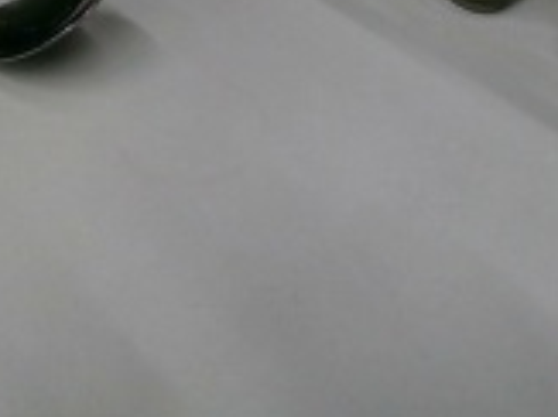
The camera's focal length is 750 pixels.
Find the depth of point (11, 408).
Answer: 140 mm.
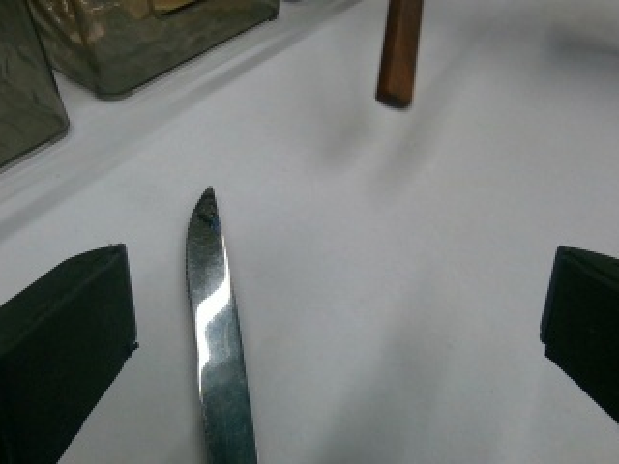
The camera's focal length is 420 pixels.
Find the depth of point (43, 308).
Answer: 64 mm.
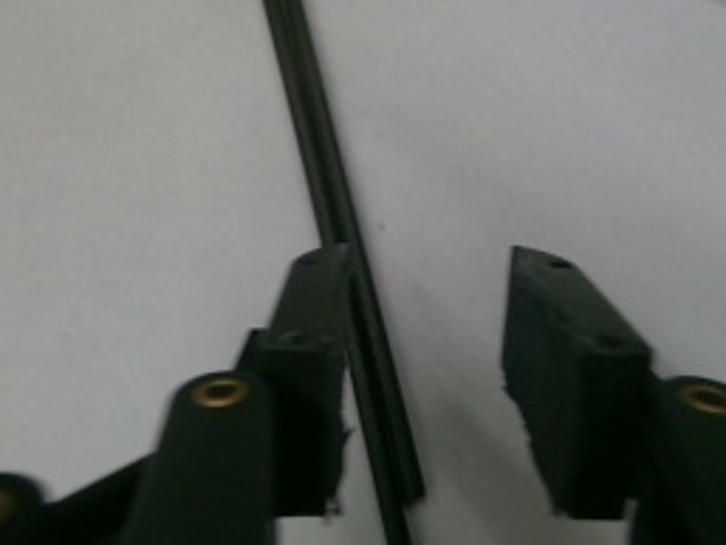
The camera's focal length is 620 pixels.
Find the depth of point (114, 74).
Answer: 173 mm.
